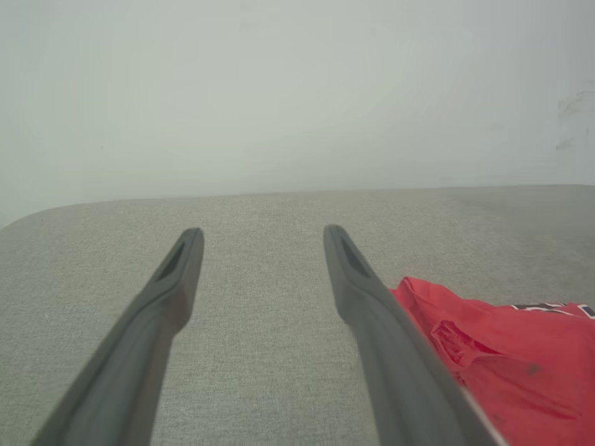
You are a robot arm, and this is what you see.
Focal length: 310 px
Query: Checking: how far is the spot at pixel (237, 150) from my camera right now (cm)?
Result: I'd estimate 65.2 centimeters.
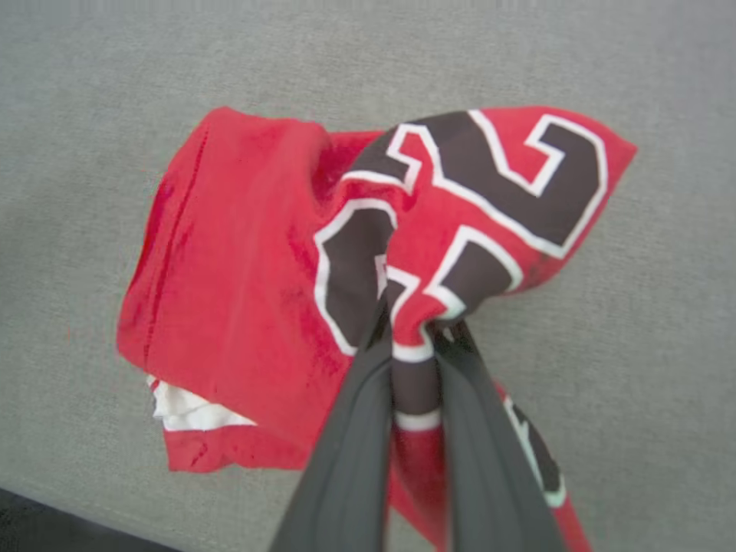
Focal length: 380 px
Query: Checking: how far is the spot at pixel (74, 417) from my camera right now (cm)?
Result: I'd estimate 22.4 centimeters.
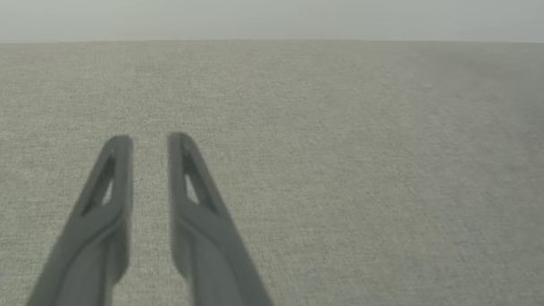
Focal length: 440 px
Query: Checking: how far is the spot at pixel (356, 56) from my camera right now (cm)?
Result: I'd estimate 48.5 centimeters.
